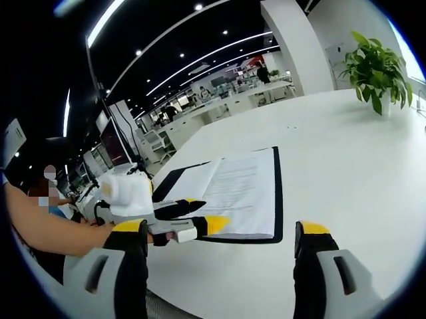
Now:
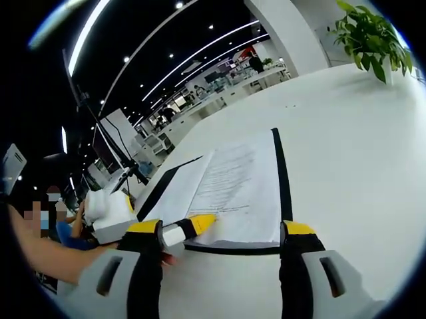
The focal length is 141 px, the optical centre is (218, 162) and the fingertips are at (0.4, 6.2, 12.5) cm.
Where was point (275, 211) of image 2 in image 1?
[271, 212]
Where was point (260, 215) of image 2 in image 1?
[260, 215]
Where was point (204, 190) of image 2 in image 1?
[212, 192]
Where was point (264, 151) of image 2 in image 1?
[265, 166]
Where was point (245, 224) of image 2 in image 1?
[248, 220]
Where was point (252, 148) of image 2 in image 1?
[256, 162]
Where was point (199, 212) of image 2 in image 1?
[208, 209]
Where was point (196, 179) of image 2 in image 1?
[204, 182]
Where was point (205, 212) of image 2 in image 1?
[213, 209]
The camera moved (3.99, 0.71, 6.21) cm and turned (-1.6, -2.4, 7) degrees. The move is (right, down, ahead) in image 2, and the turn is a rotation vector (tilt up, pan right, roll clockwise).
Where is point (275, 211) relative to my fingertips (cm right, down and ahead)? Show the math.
In image 1: (271, 212)
Lens distortion: too large to triangulate
Depth by eye ~ 16.8 cm
Right of the camera ~ 7.5 cm
Down from the camera ~ 6.5 cm
Offset = (right, down, depth) - fingertips = (7.5, 6.5, 16.8) - (0.4, 6.2, 12.5) = (7.1, 0.3, 4.3) cm
Would closing now pinch that exact spot? no
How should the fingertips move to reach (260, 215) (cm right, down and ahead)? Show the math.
In image 1: (260, 215)
Lens distortion: too large to triangulate
Depth by eye ~ 17.6 cm
Right of the camera ~ 5.7 cm
Down from the camera ~ 7.2 cm
Offset = (right, down, depth) - fingertips = (5.7, 7.2, 17.6) - (0.4, 6.2, 12.5) = (5.3, 1.0, 5.1) cm
Would closing now pinch that exact spot? no
